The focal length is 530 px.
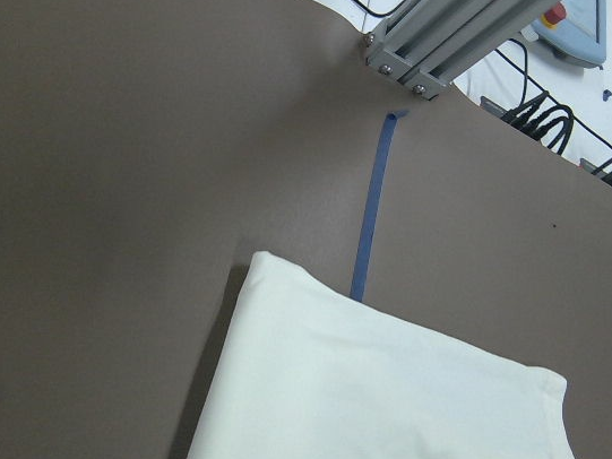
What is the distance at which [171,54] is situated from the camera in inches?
13.02

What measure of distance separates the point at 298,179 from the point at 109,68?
130 mm

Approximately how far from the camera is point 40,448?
0.24 meters

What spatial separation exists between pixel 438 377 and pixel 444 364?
0.01 meters

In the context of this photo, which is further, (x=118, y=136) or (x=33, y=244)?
(x=118, y=136)

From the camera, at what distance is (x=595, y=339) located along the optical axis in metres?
0.45

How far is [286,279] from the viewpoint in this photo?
31.9 cm

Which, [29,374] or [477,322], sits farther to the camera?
[477,322]

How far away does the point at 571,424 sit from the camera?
1.328 feet

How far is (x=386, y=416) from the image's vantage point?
0.33 meters

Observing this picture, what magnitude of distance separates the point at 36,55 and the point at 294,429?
0.25 m

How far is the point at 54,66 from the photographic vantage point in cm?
29.4

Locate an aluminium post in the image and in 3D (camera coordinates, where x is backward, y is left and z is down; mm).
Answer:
(457, 25), at (-350, -102, -137)

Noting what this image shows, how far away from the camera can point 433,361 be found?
35.7 cm

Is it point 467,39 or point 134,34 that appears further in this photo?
point 467,39

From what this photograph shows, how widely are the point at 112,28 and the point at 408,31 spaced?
195 mm

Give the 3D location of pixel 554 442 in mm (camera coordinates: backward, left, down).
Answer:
(-380, -183, 157)

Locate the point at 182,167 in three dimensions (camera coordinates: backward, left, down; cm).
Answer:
(-31.2, 7.3, -3.6)
